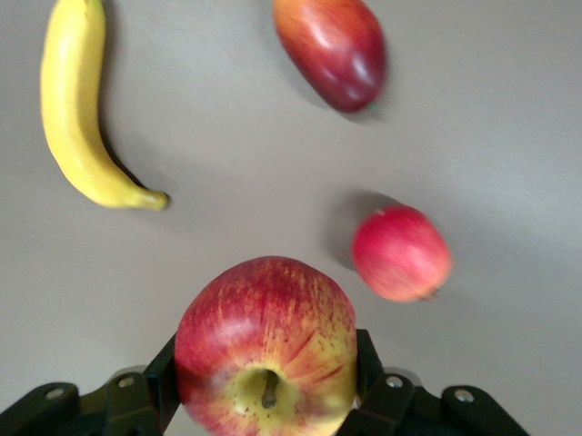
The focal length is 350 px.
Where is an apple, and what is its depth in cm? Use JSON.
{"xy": [265, 351], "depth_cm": 11.9}
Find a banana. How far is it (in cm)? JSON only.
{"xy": [71, 64], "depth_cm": 28.8}
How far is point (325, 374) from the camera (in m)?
0.121
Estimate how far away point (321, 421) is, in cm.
12.4
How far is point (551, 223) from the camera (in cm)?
31.7
